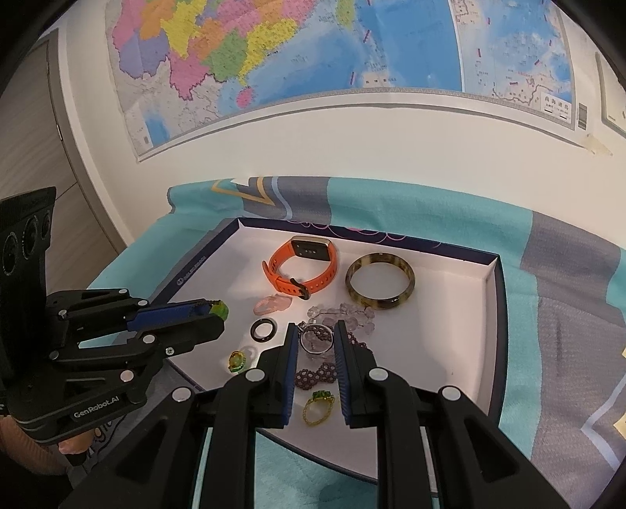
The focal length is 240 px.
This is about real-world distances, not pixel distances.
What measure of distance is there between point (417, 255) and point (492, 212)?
10.9 cm

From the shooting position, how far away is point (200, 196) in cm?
43.3

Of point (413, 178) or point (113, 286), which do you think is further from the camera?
point (113, 286)

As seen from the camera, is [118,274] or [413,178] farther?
[118,274]

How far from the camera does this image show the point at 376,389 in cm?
7.3

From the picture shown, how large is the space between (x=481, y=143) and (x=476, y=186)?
0.051m

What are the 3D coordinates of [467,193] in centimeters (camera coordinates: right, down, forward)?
(17.2, -8.7, 22.0)

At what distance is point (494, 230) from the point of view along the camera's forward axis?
8.11 inches

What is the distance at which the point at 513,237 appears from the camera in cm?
19.6

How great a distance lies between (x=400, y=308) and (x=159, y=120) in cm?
58.1

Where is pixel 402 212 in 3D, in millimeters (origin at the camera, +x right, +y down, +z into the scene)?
(101, -68, 258)

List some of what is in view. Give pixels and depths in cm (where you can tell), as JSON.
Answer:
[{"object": "tray", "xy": [494, 309], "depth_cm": 14.8}, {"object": "silver ring", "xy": [315, 342]}]

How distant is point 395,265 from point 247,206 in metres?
0.278

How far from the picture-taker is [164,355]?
0.105m

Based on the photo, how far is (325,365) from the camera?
0.513 feet

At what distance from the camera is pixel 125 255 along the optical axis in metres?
0.367

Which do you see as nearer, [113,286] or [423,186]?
[423,186]

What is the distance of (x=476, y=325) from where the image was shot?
15.7 cm
